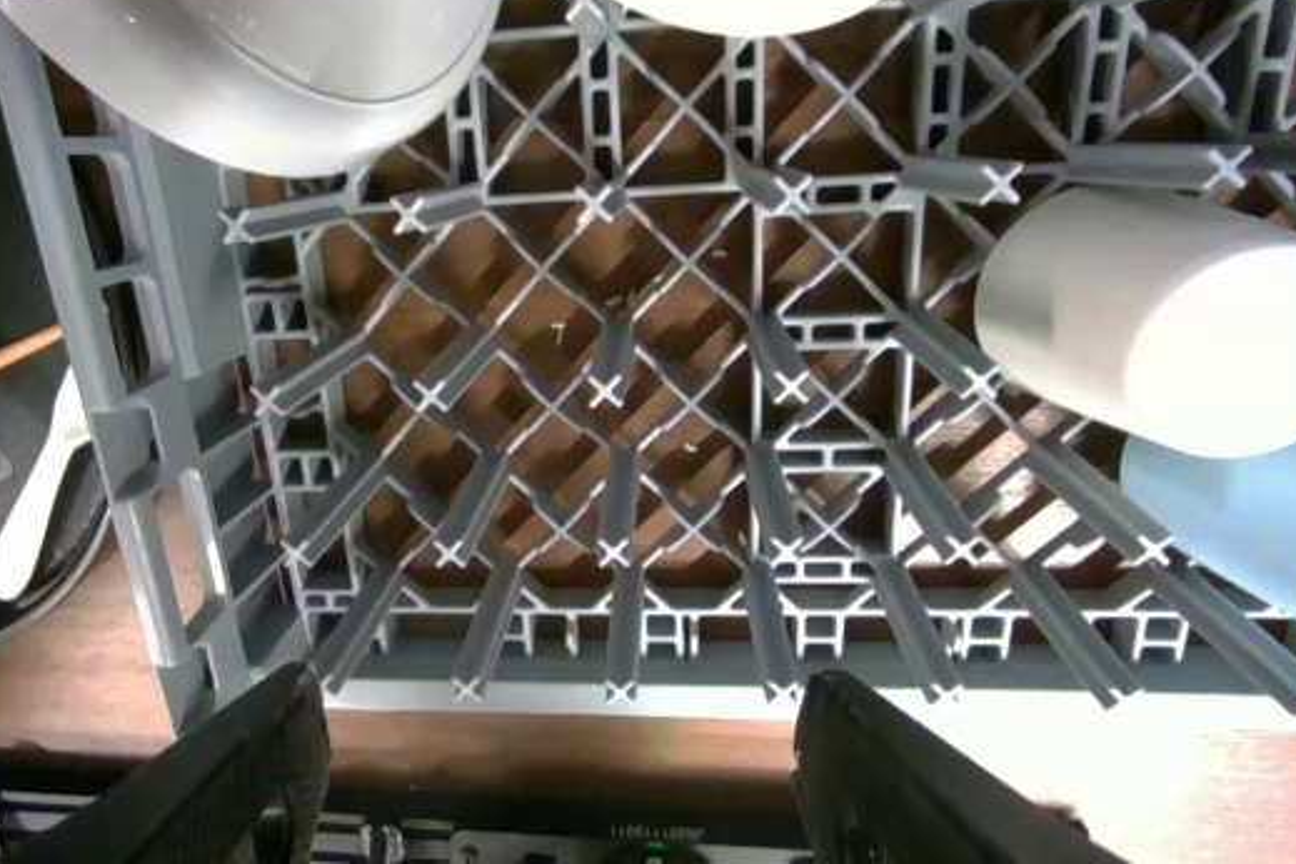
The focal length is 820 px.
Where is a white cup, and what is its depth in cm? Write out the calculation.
Pixel: (1172, 313)
Edges: (1138, 434), (1213, 209)
Size in the image = √((1213 − 1138)² + (434 − 209)²) = 237 px
Real size ≈ 5.7 cm
Depth = focal length × real size ÷ size in the image = 820 × 5.7 ÷ 237 = 19.7 cm
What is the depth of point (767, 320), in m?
0.28
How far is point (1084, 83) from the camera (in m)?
0.24
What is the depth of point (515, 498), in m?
0.33
